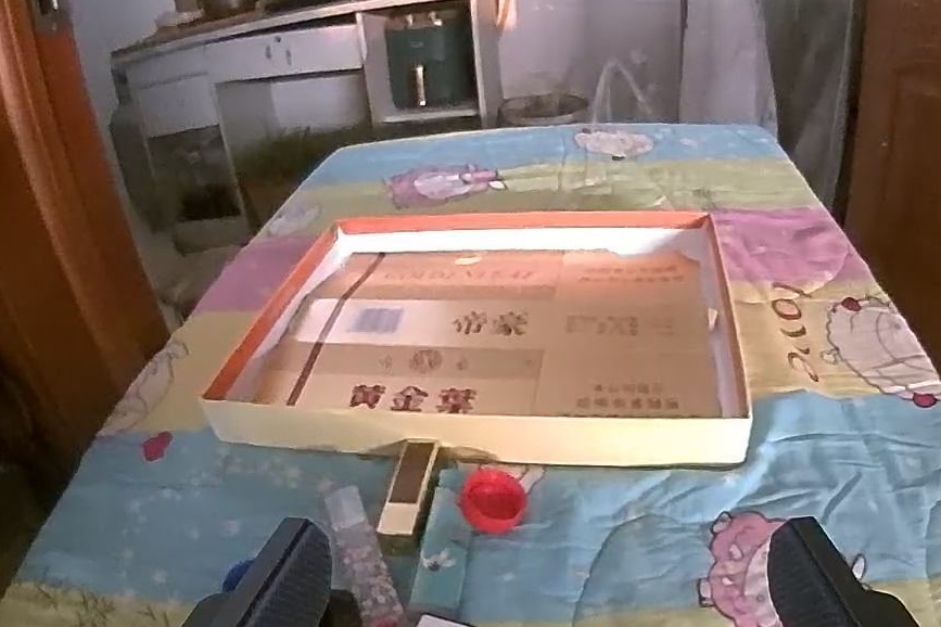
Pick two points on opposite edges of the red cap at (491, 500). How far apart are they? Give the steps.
Actual size: about 3.1 cm
Edge pixels: (462, 486), (522, 516)
Size in pixels = sqrt((522 - 462)^2 + (516 - 486)^2) = 67 px
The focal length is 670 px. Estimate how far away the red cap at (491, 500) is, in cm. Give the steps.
Distance from the camera = focal length * actual size / size in pixels = 670 * 3.1 / 67 = 31.0 cm
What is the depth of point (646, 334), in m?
0.416
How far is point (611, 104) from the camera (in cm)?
146.7
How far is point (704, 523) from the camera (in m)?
0.300
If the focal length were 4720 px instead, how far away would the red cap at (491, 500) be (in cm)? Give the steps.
Distance from the camera = focal length * actual size / size in pixels = 4720 * 3.1 / 67 = 218.4 cm
